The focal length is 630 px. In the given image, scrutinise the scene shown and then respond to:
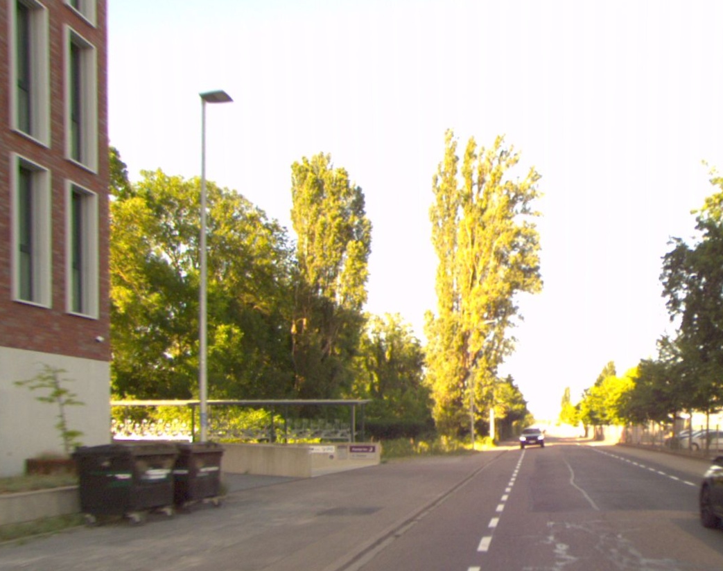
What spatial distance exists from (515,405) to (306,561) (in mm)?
68650

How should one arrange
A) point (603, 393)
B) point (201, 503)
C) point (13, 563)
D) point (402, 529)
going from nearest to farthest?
point (13, 563) < point (402, 529) < point (201, 503) < point (603, 393)

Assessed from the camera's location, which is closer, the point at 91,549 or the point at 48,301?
the point at 91,549

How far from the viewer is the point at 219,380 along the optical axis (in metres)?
47.2

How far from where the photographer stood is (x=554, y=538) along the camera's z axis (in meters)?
8.57

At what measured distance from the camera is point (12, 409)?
47.8 ft

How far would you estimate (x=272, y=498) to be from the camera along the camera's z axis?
52.0 ft

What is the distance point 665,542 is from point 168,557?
6.63 m

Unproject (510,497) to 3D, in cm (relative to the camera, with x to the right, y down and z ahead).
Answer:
(347, 492, 1411)

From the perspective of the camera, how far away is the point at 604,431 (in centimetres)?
6959

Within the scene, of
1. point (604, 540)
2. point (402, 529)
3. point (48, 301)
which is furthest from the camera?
point (48, 301)

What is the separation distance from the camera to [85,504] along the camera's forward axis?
10.7 meters

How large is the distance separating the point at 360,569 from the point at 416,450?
3322 cm

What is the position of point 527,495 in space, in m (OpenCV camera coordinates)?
(4.00, 5.01, 14.47)

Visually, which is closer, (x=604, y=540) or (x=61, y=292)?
(x=604, y=540)

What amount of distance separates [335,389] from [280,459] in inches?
1644

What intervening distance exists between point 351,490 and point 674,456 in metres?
18.9

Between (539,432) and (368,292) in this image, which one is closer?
(539,432)

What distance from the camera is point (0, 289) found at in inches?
584

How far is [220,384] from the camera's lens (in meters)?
47.2

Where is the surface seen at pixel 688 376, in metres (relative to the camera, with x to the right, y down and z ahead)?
(15.78, 4.00, 27.87)

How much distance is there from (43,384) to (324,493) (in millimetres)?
6790

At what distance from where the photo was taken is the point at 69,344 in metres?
16.2
